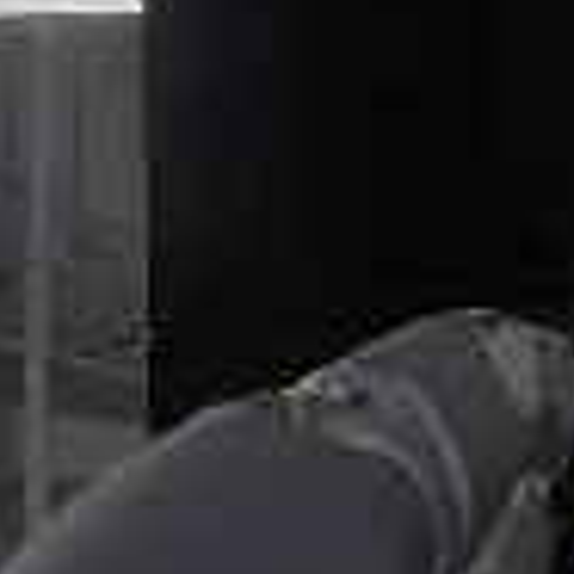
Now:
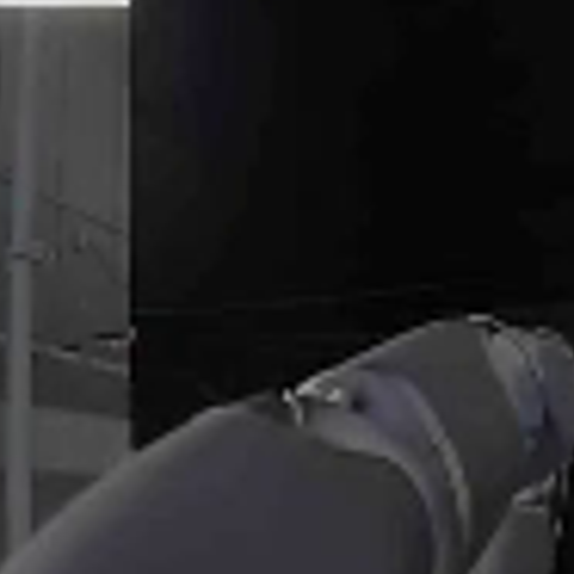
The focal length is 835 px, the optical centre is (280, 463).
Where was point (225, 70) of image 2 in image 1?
[241, 74]
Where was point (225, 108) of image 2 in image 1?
[242, 111]
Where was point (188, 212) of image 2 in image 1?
[205, 217]
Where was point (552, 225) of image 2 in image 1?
[573, 224]
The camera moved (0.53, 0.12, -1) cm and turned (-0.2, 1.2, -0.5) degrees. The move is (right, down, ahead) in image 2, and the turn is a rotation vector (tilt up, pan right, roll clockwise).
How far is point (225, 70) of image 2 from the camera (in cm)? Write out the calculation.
Same point in image 1: (241, 74)
Lens distortion: too large to triangulate
Depth by eye: about 146.4 cm
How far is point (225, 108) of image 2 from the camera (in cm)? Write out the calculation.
Same point in image 1: (242, 111)
Lens distortion: too large to triangulate
Depth by eye: about 147.4 cm
